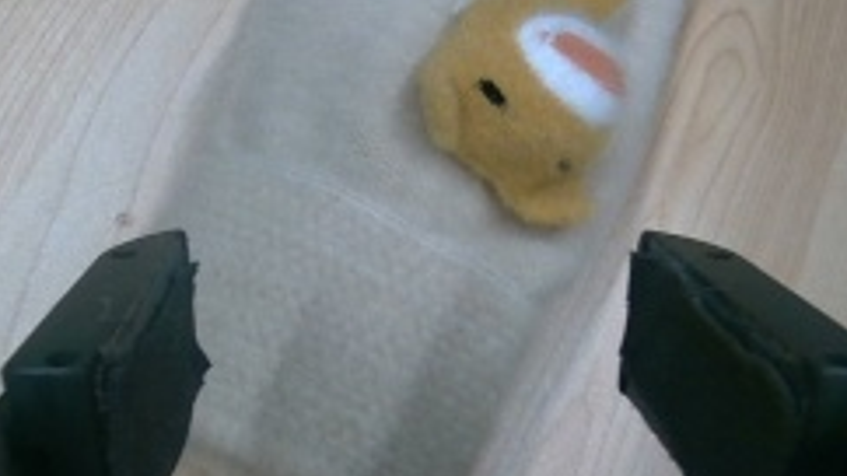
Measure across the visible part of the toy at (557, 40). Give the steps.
Physical size ≈ 3.0 cm
Edge pixels: (463, 13), (617, 58)
Apparent size = √((617 - 463)² + (58 - 13)²) = 160 px
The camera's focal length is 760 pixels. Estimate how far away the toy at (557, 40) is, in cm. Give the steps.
Depth = focal length × physical size / apparent size = 760 × 3.0 / 160 = 14.2 cm
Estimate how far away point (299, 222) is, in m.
0.152
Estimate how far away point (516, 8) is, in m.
0.140
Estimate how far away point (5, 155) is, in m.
0.178
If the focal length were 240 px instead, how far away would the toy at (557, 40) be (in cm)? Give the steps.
Depth = focal length × physical size / apparent size = 240 × 3.0 / 160 = 4.5 cm
